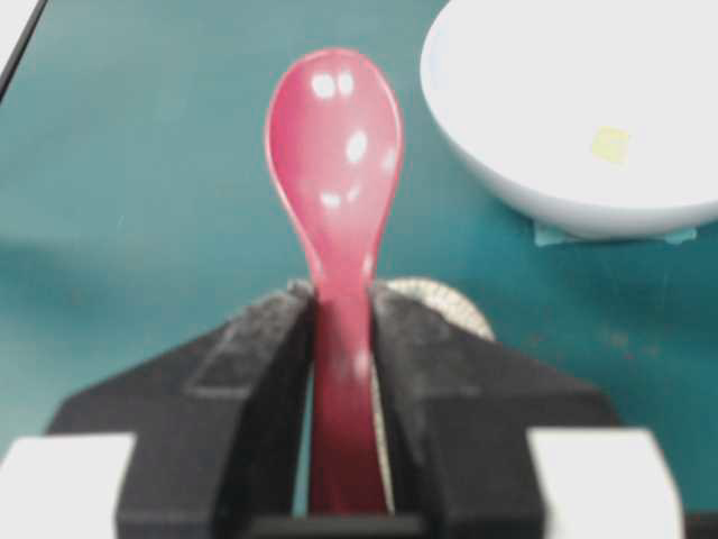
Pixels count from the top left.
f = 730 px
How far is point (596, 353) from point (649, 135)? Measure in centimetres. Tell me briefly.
Straight-line distance, point (596, 353) to point (649, 135): 11.3 centimetres.
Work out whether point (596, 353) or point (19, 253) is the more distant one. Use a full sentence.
Looking at point (596, 353) and point (19, 253), the one further back is point (19, 253).
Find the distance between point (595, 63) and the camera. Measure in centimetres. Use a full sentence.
Relative to the camera, point (595, 63) sits at a depth of 34.4 centimetres.
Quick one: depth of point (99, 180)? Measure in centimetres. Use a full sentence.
Point (99, 180) lies at roughly 36.5 centimetres from the camera.
